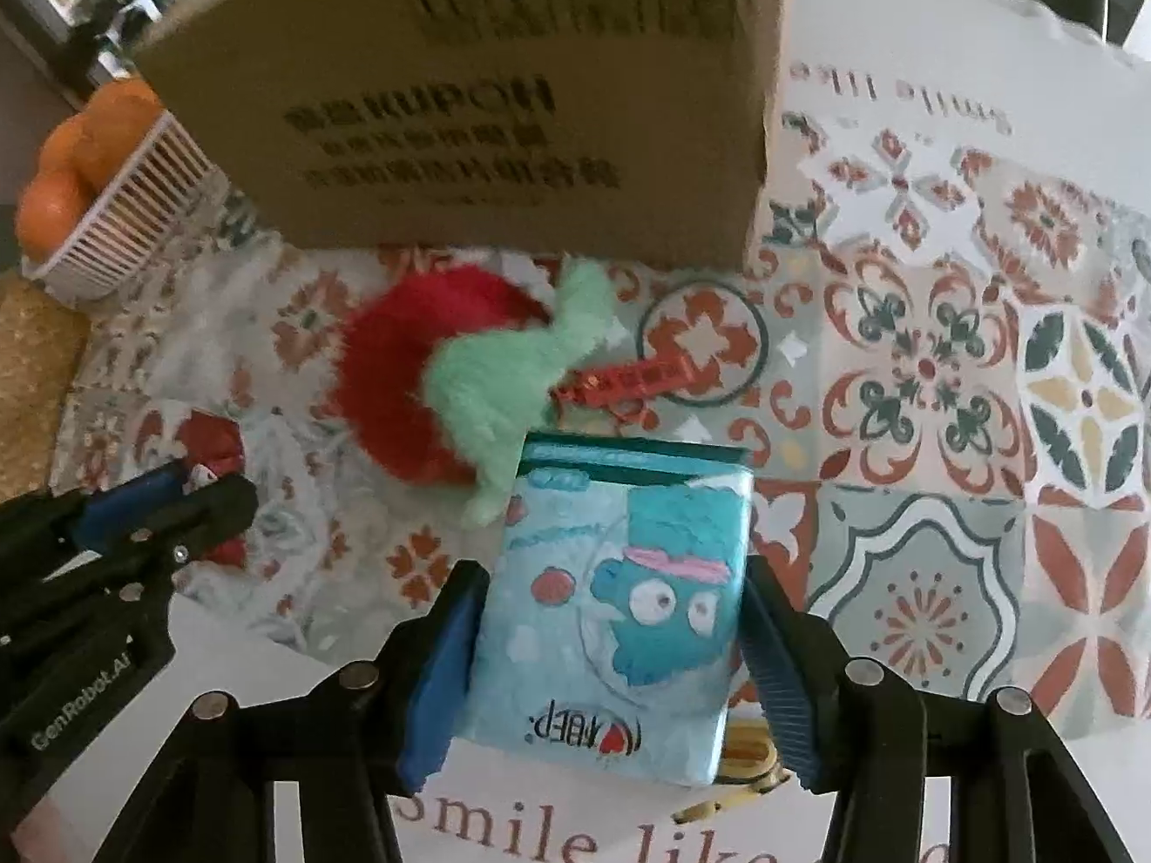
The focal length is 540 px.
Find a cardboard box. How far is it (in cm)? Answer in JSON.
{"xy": [514, 93], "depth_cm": 13.0}
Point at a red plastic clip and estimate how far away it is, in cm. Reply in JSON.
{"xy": [627, 380], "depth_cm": 19.3}
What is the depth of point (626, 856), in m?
0.148
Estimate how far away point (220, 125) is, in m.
0.144
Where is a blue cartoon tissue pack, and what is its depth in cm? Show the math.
Pixel: (619, 616)
Opposite edges: (491, 577), (737, 623)
Span in the image = √((737 - 491)² + (623 - 577)²) = 250 px
True span ≈ 4.8 cm
Depth = focal length · true span / span in the image = 540 · 4.8 / 250 = 10.4 cm
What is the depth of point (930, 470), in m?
0.174
